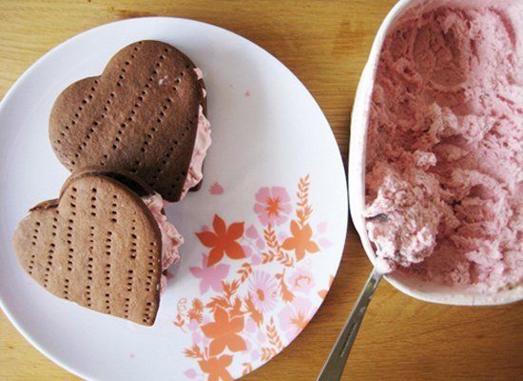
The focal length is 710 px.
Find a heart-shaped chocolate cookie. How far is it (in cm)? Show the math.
Pixel: (133, 117)
Opposite edges: (53, 148), (203, 90)
Size in the image = √((203 - 53)² + (148 - 90)²) = 161 px
Actual size ≈ 9.2 cm
Distance from the camera = focal length × actual size / size in the image = 710 × 9.2 / 161 = 40.6 cm
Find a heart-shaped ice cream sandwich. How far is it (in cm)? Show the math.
Pixel: (101, 245)
Opposite edges: (25, 218), (164, 268)
Size in the image = √((164 - 25)² + (268 - 218)²) = 148 px
Actual size ≈ 8.4 cm
Distance from the camera = focal length × actual size / size in the image = 710 × 8.4 / 148 = 40.3 cm
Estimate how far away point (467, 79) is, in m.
0.412
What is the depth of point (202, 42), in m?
0.417
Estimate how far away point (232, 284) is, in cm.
42.8
